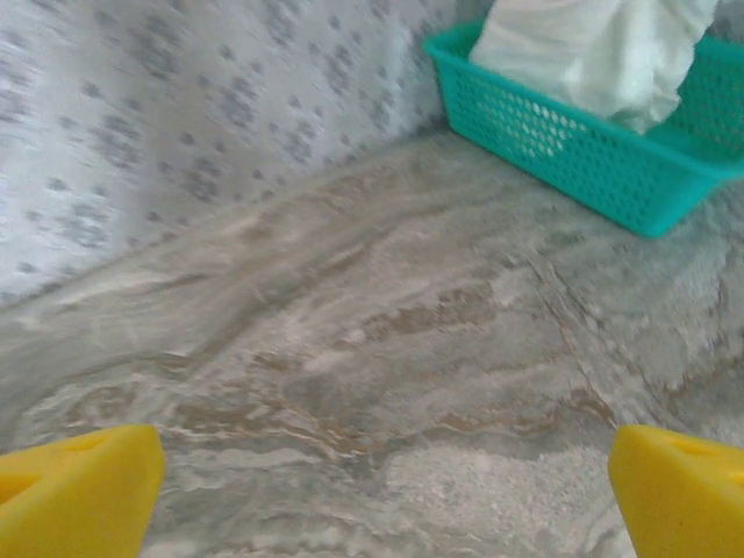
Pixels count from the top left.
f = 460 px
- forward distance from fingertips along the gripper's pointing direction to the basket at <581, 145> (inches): 14.5
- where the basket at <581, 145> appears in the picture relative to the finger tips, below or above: above
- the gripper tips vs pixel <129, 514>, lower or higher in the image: higher
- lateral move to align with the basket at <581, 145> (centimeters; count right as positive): 18.5
